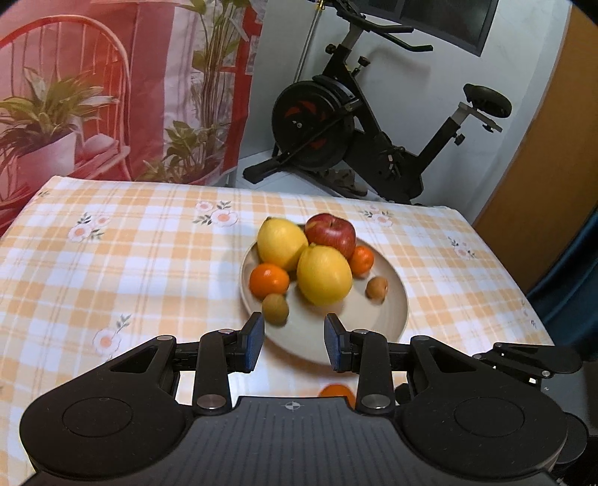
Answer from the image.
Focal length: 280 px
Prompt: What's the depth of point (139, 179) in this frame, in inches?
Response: 25

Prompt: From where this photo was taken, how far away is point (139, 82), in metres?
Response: 0.47

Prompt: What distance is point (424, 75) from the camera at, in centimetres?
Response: 105

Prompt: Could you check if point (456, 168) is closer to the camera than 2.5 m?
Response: Yep.

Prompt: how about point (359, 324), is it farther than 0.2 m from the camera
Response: Yep.

